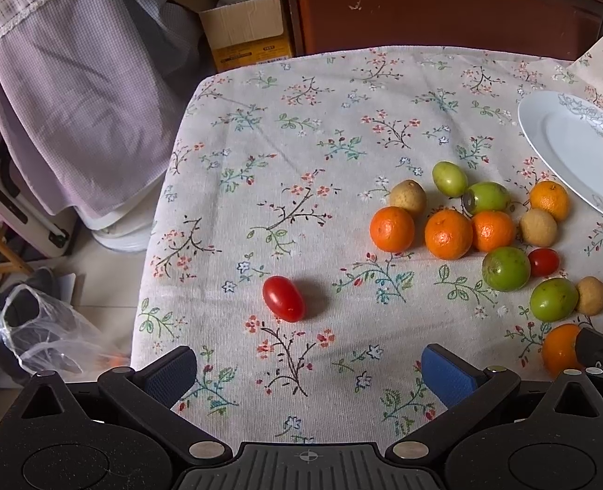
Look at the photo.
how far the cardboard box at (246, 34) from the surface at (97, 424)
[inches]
21 inches.
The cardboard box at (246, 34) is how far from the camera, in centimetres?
46 centimetres.
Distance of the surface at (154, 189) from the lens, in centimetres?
58 centimetres.
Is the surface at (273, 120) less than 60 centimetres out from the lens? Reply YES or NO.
YES.
